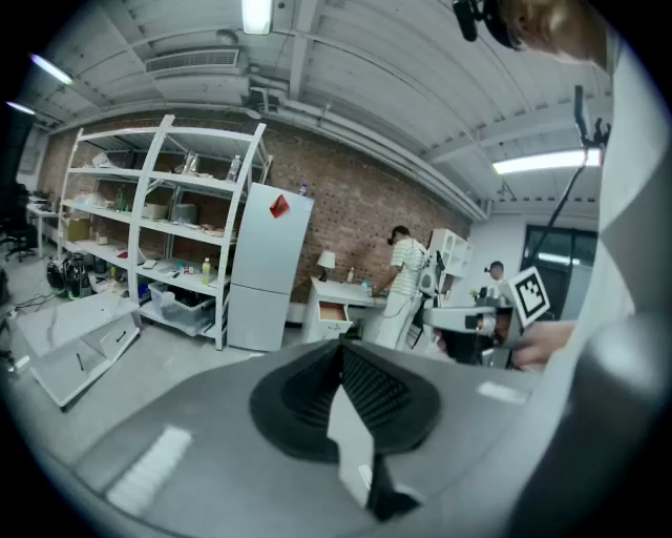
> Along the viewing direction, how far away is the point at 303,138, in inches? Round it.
It's about 66in away.
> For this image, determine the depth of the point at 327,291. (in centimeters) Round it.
Somewhere near 160cm.
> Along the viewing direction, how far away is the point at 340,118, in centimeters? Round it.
Somewhere near 135cm.
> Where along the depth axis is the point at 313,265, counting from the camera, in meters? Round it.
Looks like 2.01m.
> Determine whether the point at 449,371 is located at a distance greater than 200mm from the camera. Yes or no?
no
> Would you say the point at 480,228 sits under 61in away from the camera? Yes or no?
no
